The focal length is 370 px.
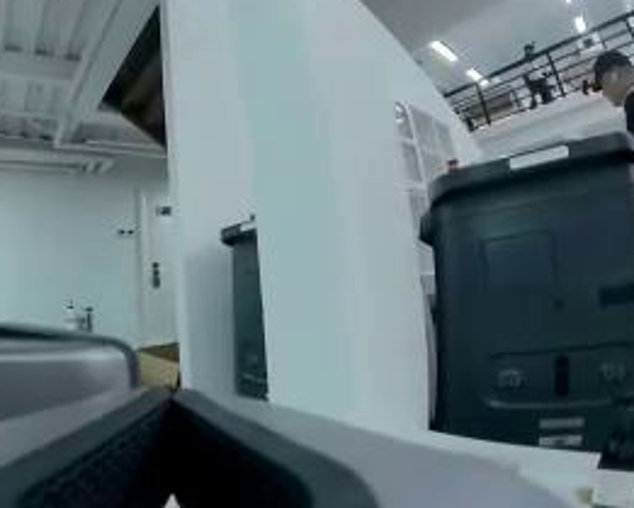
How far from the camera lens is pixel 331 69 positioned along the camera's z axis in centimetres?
64.8

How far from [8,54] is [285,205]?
2718 mm

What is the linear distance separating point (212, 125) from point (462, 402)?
1.439 metres

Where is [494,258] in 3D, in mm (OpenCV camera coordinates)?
(402, 16, 856)

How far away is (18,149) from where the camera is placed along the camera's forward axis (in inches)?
111.86

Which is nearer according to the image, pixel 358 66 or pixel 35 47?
pixel 358 66

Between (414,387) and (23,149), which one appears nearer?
(414,387)

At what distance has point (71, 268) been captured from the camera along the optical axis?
333.5cm

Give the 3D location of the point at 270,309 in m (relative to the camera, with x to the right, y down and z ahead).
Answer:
(-0.085, 0.107, 0.704)

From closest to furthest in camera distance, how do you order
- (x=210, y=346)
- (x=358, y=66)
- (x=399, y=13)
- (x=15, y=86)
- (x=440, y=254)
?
(x=358, y=66), (x=440, y=254), (x=210, y=346), (x=15, y=86), (x=399, y=13)

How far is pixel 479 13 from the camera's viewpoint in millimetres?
5274

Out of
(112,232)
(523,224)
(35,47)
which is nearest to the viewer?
(523,224)

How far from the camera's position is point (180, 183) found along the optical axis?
4.776ft

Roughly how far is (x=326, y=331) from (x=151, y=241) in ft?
11.604

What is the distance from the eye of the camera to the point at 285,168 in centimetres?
66.0

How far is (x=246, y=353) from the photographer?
52.67 inches

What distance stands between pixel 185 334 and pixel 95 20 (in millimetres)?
1987

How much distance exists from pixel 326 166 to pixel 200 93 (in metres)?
1.273

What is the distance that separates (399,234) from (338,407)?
0.329 metres

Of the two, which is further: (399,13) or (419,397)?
(399,13)

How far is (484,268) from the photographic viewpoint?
0.866m

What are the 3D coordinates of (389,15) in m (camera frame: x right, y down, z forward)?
(1.317, -3.546, 5.163)

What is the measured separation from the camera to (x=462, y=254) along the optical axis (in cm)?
89.3
